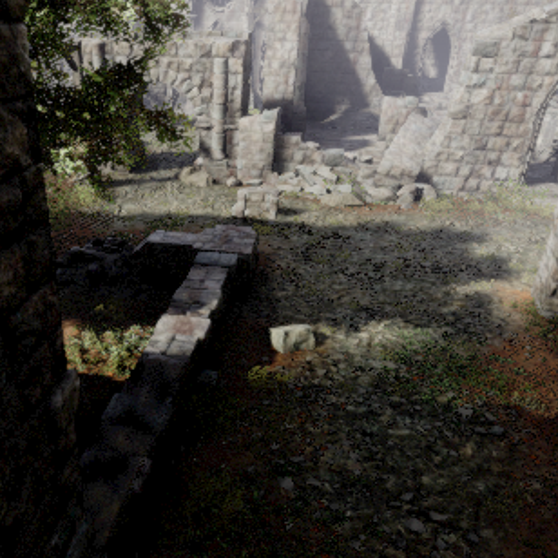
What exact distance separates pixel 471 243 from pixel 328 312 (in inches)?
254

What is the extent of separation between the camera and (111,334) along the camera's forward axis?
10876 mm

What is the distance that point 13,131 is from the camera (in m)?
2.71

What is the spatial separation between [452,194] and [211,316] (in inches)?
534

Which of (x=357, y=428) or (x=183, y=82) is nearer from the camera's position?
(x=357, y=428)

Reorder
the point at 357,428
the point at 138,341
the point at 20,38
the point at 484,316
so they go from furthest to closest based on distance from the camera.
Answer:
1. the point at 484,316
2. the point at 138,341
3. the point at 357,428
4. the point at 20,38

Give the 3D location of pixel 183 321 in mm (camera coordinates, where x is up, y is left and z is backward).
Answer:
(-770, 1697, -9850)

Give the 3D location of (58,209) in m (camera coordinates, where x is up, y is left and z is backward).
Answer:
(2.12, 6.92, -17.44)

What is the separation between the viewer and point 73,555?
3.82 metres

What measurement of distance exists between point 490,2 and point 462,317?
30.6 m

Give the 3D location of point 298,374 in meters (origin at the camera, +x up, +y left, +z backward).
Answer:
(-1.75, -0.27, -10.45)

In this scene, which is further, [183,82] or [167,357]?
[183,82]

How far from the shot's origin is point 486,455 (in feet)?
28.9

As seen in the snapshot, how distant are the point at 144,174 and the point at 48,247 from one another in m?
20.5

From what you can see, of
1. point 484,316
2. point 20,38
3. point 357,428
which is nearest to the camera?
point 20,38

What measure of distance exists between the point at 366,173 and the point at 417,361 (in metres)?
12.1

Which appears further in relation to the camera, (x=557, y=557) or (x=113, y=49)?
(x=113, y=49)

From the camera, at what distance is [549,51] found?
19.8m

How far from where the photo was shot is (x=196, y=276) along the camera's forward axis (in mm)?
11543

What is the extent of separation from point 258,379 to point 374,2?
112ft

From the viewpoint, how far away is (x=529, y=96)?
2040 centimetres

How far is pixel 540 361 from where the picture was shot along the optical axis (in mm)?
11477

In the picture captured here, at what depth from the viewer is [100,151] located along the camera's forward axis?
8382 millimetres
